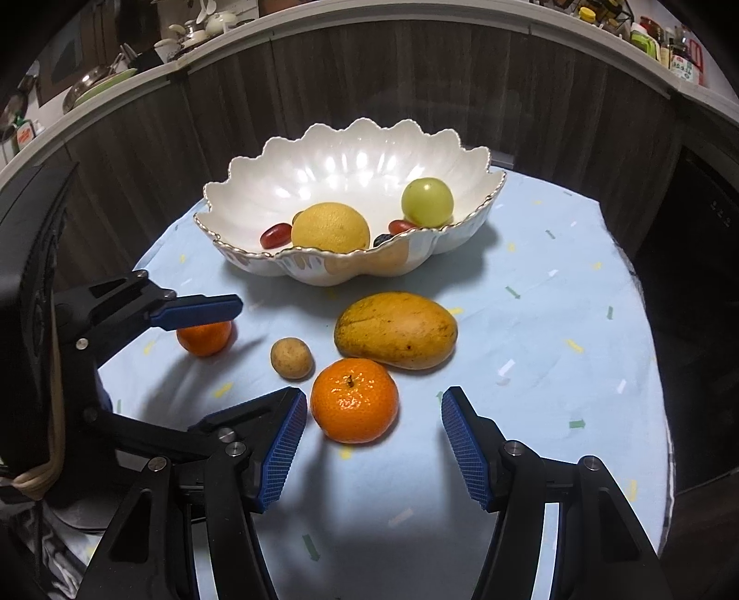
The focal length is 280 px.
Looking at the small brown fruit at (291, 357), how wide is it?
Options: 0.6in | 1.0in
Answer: 1.0in
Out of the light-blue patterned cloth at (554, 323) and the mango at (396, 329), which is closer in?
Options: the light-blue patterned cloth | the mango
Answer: the mango
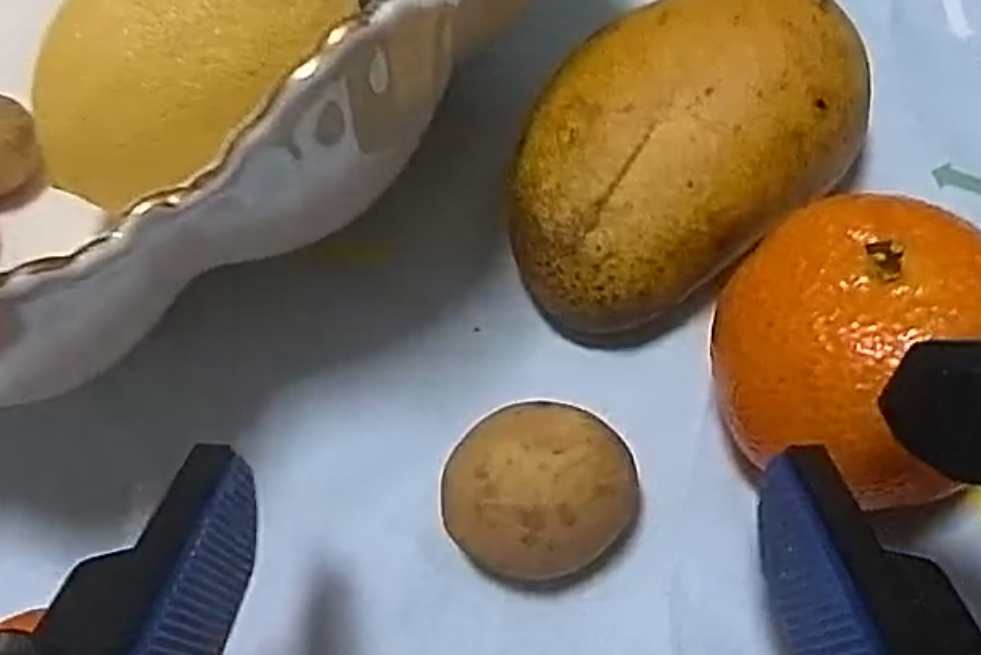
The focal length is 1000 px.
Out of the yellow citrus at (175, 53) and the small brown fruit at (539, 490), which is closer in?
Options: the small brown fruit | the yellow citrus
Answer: the small brown fruit
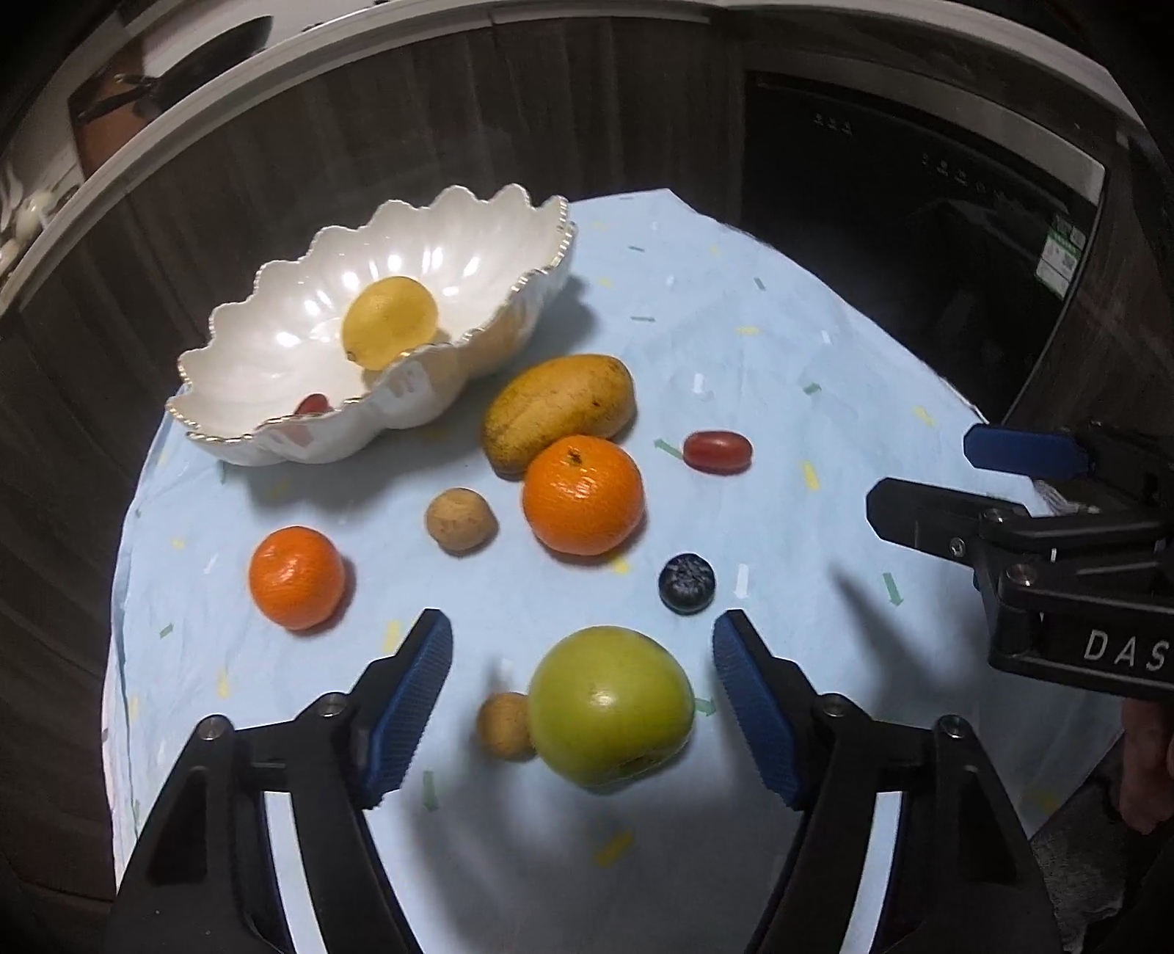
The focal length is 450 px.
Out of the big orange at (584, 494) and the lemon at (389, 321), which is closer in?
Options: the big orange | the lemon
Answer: the big orange
